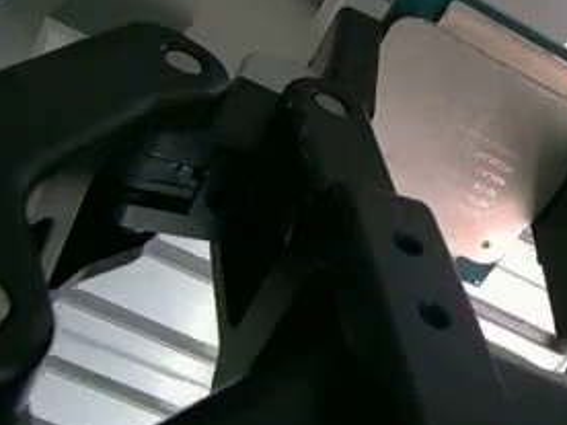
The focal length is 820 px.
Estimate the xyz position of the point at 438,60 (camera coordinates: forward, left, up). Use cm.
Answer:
(13.3, -2.6, 2.6)

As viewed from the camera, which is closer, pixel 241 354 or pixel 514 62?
pixel 241 354

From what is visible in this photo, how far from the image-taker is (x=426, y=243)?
87 mm

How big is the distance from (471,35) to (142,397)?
0.925ft

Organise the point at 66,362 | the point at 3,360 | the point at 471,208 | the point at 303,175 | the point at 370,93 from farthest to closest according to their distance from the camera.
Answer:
the point at 66,362
the point at 471,208
the point at 370,93
the point at 303,175
the point at 3,360

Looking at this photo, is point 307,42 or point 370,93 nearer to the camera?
point 370,93

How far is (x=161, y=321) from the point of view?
1.140 feet

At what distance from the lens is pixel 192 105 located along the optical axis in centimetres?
10.4

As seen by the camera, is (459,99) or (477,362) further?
(459,99)

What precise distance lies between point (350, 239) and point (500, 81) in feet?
0.207

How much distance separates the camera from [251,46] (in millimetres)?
268

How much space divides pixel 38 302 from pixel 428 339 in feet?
0.109

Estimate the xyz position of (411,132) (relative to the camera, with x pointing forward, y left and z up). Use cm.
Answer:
(14.0, -2.2, 1.4)

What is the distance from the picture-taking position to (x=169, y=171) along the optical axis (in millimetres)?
106

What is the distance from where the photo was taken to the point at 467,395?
0.070m

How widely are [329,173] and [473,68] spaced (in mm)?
51

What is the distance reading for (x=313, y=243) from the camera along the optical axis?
0.091 metres

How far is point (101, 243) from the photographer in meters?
0.106

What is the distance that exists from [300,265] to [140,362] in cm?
28.2

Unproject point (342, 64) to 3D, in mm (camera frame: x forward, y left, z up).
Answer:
(127, -9, 23)

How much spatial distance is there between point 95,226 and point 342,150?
1.25 inches

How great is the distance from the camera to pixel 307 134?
0.101 meters

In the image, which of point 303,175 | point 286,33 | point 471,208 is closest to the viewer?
point 303,175
